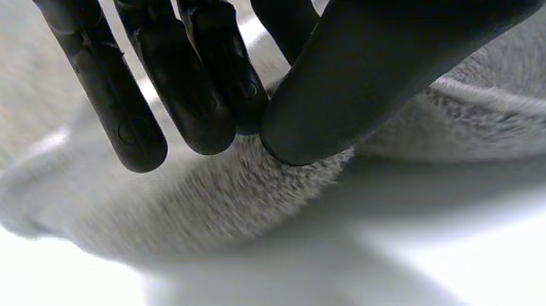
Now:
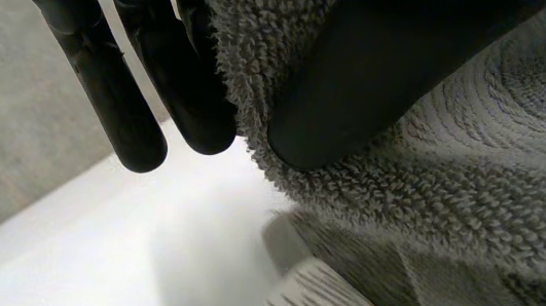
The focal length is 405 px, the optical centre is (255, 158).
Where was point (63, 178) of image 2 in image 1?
out of view
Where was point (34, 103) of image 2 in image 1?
out of view
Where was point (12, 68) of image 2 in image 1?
out of view
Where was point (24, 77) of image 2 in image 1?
out of view
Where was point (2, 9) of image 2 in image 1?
out of view
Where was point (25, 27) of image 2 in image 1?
out of view
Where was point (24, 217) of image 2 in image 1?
out of view
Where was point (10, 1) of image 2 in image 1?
out of view
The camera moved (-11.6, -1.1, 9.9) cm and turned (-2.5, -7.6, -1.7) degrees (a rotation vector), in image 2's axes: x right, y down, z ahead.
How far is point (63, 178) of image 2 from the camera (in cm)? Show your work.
In image 1: out of view, so can't triangulate
Estimated depth ~ 52.5 cm
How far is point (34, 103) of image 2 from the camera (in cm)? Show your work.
In image 1: out of view, so can't triangulate
Estimated depth ~ 49.1 cm
